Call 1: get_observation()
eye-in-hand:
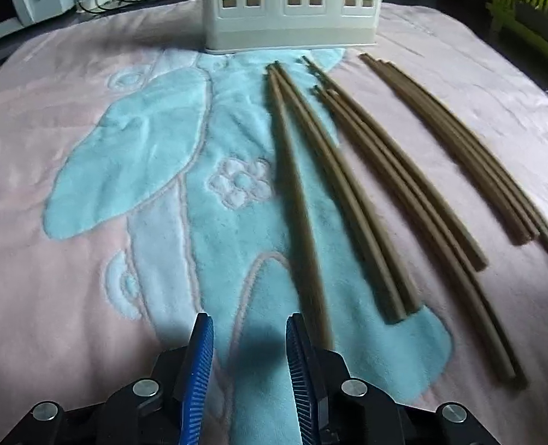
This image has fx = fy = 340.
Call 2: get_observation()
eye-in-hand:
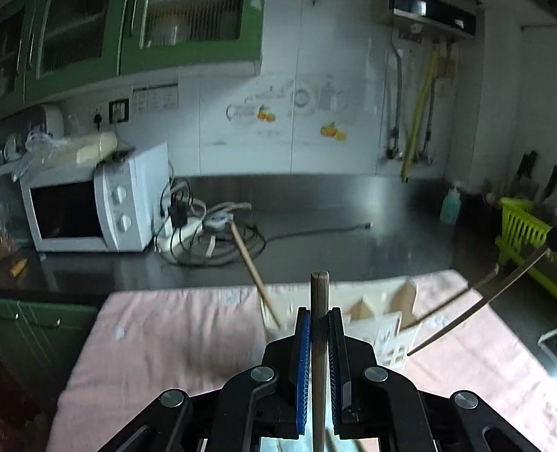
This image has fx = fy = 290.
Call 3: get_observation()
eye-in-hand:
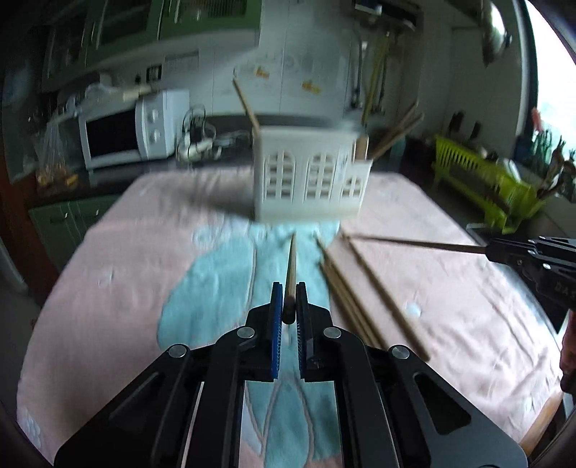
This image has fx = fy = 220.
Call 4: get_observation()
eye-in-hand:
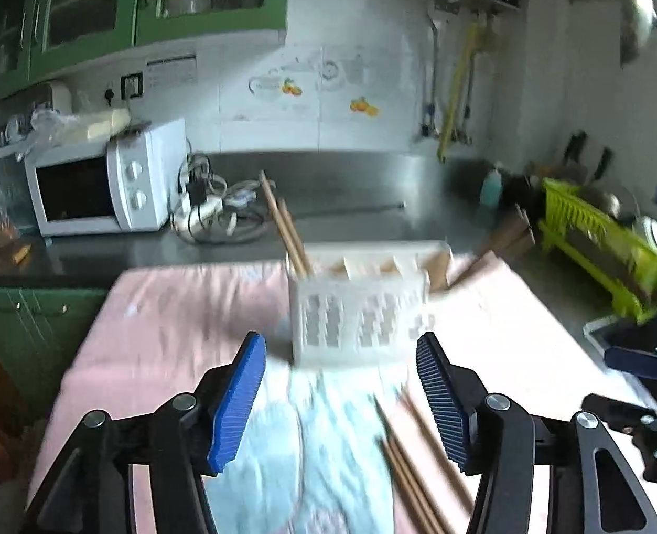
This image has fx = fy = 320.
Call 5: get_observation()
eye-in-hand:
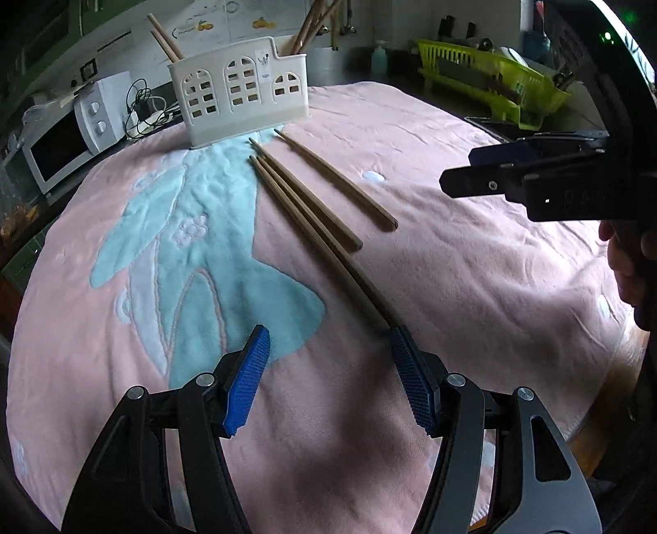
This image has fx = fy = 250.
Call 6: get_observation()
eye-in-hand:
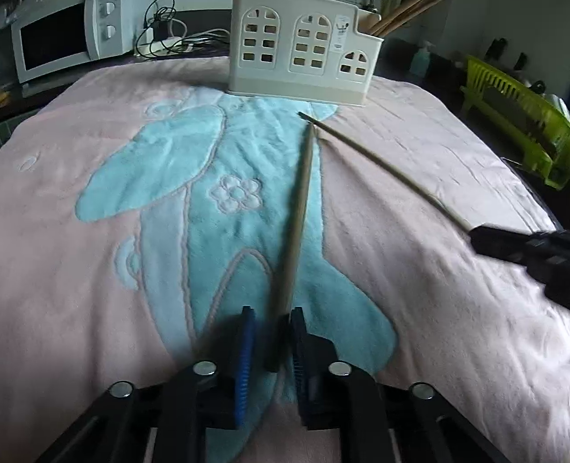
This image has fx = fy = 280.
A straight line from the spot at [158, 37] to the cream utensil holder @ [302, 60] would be sixty-three centimetres long.
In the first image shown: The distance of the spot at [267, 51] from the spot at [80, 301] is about twenty-eight centimetres.
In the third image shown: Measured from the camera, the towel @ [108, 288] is twenty-one centimetres away.
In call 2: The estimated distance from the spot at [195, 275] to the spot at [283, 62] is seventy-four centimetres.
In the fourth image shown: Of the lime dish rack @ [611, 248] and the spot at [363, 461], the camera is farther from the lime dish rack @ [611, 248].
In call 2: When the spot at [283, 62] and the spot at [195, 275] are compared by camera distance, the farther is the spot at [283, 62].
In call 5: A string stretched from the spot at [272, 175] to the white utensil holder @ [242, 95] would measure seventeen centimetres.
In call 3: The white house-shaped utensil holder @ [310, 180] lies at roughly thirty-three centimetres from the camera.
